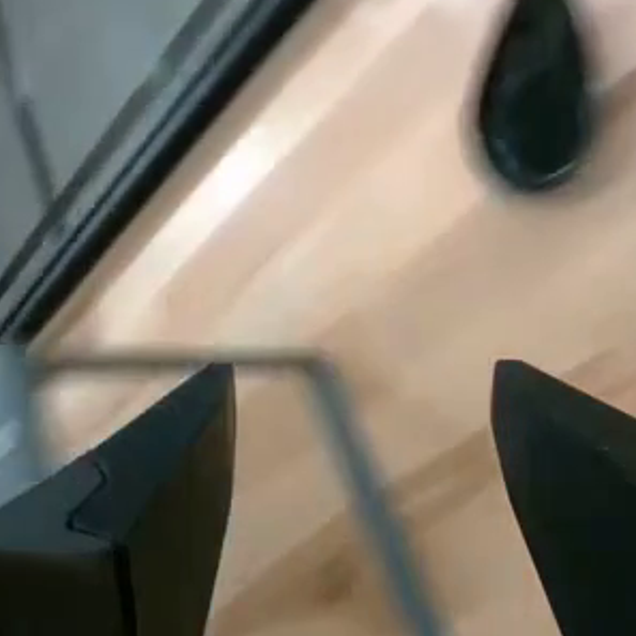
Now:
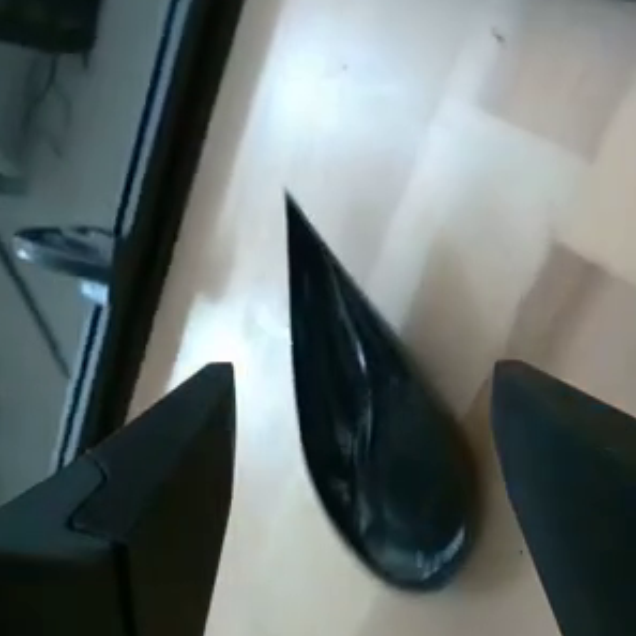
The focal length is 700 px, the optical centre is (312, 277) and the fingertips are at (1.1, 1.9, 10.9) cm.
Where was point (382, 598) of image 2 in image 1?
[485, 205]
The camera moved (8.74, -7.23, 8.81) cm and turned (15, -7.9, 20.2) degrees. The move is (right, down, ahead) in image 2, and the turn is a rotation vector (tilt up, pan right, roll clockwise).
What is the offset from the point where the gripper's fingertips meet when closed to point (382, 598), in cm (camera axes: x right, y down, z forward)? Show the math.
Same point in image 1: (485, 205)
Lens distortion: small
With the camera's turn undone = (485, 205) rotated by (-15, 7.9, -20.2) degrees = (584, 311)
Shift in y = 311 - 598 = -287 px
Pixels from centre = 311 - 277 = 34 px
Depth = (focal length · move down - pixels from centre · move ahead) / shift = (700 · (-7.23) - 34 · 8.81) / (-287) = (-5061 - 299.54) / (-287) = -5360.54 / (-287) = 18.7 cm
Right of the camera = (x - centre x) · depth / focal length = (382 - 312) · 18.7 / 700 = 1.9 cm
Down from the camera = (y - centre y) · depth / focal length = (598 - 277) · 18.7 / 700 = 8.6 cm
From the fingertips = (right, down, depth) - fingertips = (1.9, 8.6, 18.7) - (1.1, 1.9, 10.9) = (0.8, 6.7, 7.8) cm
Between the fingers? no
